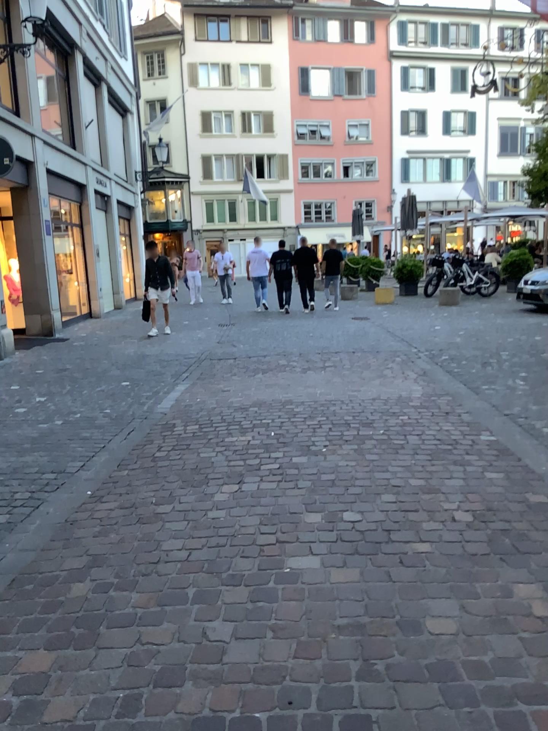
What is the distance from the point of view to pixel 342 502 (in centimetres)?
315

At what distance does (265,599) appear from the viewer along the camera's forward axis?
7.42 feet

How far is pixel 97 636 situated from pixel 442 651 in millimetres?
1165

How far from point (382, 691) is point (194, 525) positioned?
143 centimetres

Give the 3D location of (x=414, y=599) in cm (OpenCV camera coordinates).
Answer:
(51, 88, 220)

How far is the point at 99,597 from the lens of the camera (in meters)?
2.37

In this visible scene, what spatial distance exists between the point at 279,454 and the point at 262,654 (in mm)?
2117

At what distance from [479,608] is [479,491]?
1.16 metres

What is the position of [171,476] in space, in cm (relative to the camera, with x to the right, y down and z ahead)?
(-63, 74, 374)

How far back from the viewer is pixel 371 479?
11.4 ft

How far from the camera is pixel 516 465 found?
3619 millimetres

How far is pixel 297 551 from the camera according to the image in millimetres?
2633

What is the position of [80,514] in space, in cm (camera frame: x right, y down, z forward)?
(-104, 84, 326)

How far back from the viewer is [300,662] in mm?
1899

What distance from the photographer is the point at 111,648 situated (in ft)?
6.68

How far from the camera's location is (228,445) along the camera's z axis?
431 cm
